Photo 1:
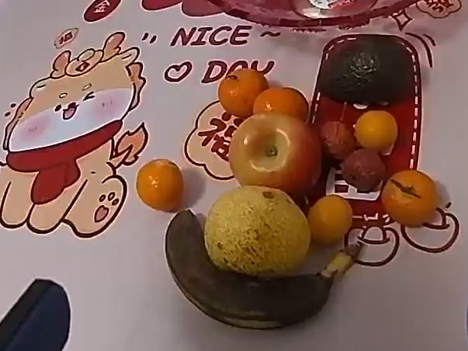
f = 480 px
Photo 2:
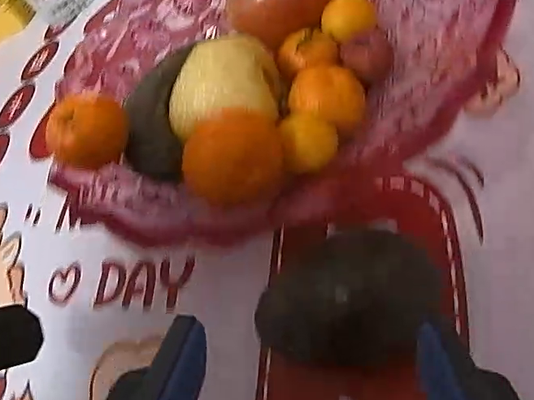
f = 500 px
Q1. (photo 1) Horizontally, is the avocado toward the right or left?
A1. right

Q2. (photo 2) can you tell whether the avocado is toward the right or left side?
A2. right

